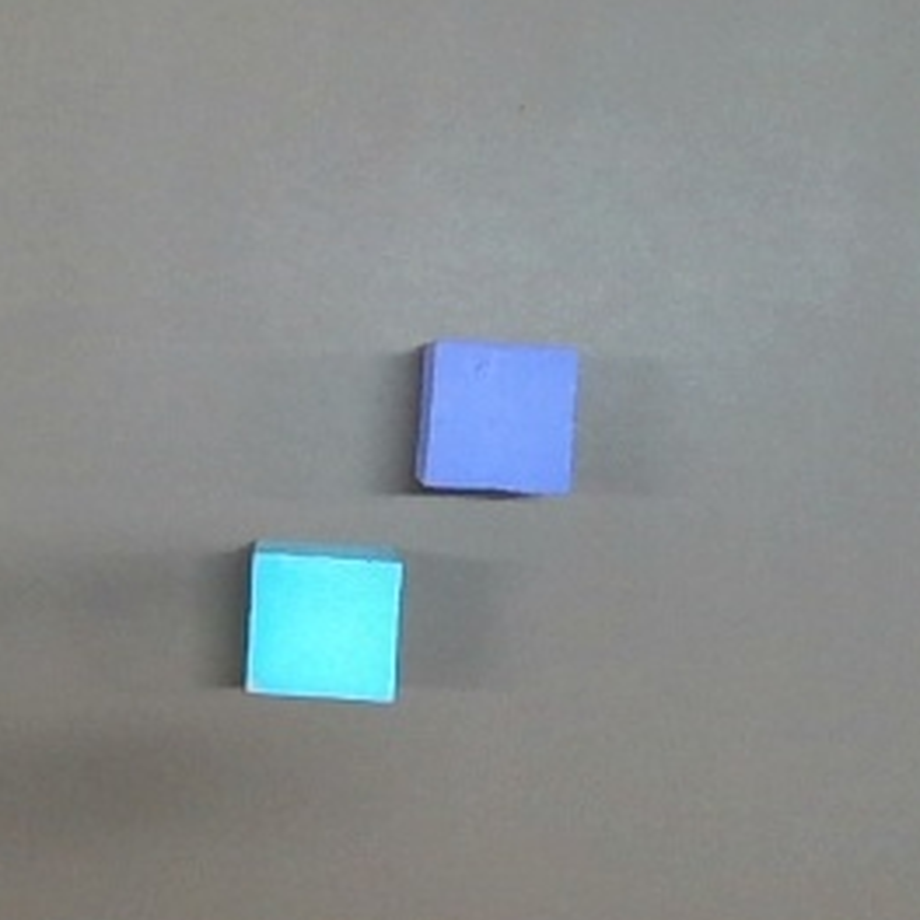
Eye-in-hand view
<question>How wide is the loose light blue cube seen at x=330, y=627, so I know how far to open the claw? [centimeters] Number only.</question>
<answer>6.3</answer>
<question>Depth of the loose light blue cube seen at x=330, y=627 from the viewer? [centimeters] Number only.</question>
<answer>55.6</answer>
